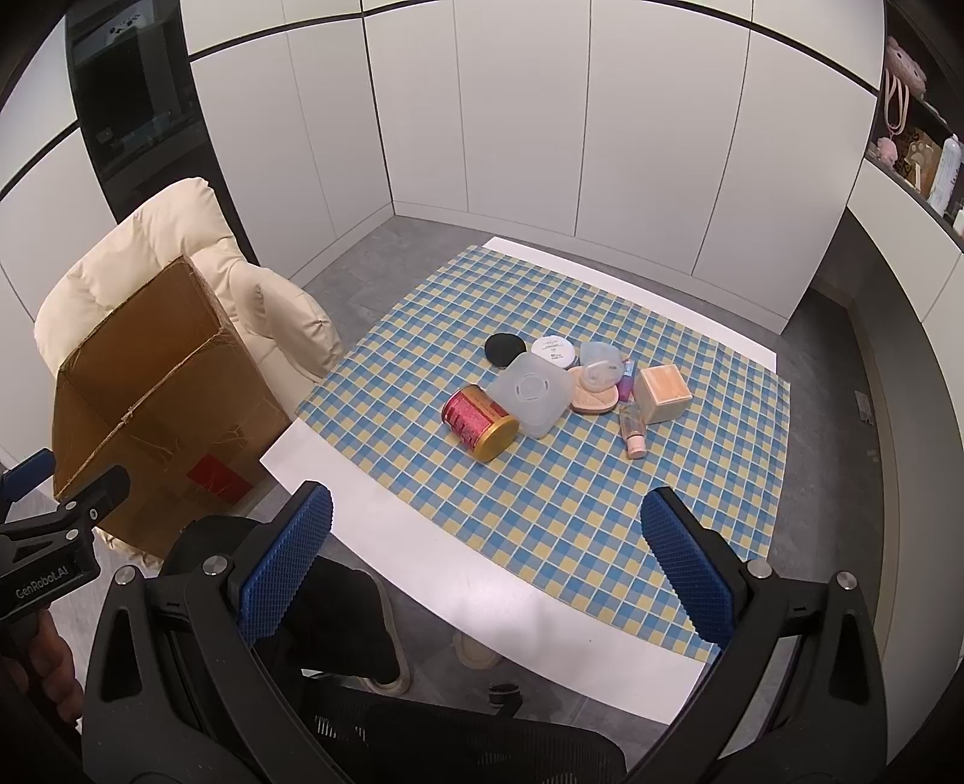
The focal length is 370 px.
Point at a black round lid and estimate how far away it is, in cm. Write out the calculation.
Position in the image: (505, 348)
Edges: (487, 361), (517, 335)
Apparent size = sqrt((517 - 487)**2 + (361 - 335)**2) = 40 px
Physical size ~ 5.3 cm
Distance = focal length * physical size / apparent size = 370 * 5.3 / 40 = 49.0 cm
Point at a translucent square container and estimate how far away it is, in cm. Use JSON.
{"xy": [531, 392], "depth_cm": 40.2}
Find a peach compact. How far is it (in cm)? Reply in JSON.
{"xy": [594, 395], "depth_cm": 41.5}
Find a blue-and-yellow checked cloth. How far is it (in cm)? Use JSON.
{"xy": [543, 483], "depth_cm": 37.1}
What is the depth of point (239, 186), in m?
0.897
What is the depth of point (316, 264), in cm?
137.2
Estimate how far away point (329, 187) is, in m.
1.251
